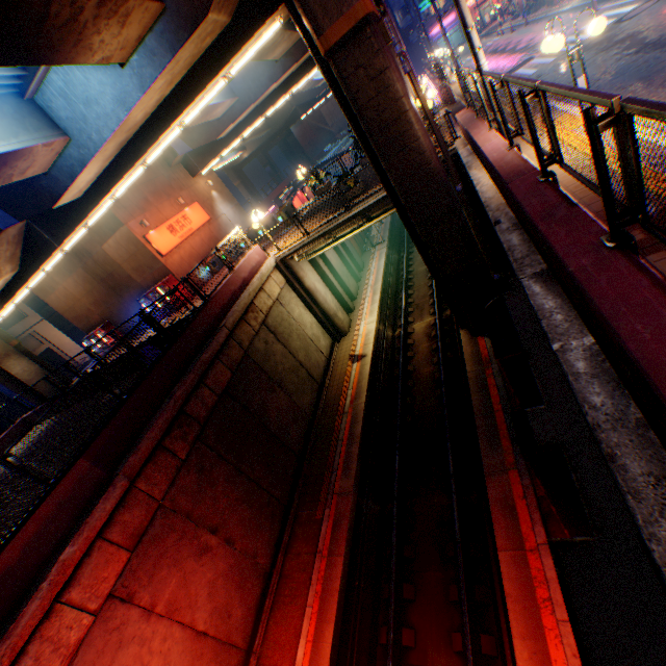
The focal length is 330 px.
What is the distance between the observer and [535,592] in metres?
7.12

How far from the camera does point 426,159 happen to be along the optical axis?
1007 cm

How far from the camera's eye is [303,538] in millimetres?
11445

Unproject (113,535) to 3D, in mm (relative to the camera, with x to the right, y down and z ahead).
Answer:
(-5149, 4758, 7828)

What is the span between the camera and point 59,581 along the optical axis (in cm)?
671

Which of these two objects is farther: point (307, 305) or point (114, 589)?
point (307, 305)

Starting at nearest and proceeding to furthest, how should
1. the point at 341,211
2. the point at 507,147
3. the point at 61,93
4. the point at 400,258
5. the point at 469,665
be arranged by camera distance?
the point at 507,147
the point at 469,665
the point at 61,93
the point at 341,211
the point at 400,258

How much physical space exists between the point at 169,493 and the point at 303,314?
10.8m

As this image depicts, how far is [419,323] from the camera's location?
18.8 meters

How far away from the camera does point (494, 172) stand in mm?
6414

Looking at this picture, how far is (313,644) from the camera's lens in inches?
348

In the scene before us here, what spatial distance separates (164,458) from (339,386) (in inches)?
348

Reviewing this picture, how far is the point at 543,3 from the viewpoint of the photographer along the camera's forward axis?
100 ft

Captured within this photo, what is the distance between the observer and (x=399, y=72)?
32.4ft

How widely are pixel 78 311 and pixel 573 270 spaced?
3201cm

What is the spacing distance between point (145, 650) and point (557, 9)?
40.9m

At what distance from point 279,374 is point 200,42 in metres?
11.4

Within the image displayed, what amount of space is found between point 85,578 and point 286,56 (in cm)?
2520

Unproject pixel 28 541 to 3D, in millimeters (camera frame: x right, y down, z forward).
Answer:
(-6213, 4259, 6797)

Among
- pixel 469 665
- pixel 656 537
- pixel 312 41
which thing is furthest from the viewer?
pixel 312 41

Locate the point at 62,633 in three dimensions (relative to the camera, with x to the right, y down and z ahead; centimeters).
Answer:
(-536, 596, 661)

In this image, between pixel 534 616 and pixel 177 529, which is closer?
pixel 534 616

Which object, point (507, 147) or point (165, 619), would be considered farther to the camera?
point (165, 619)
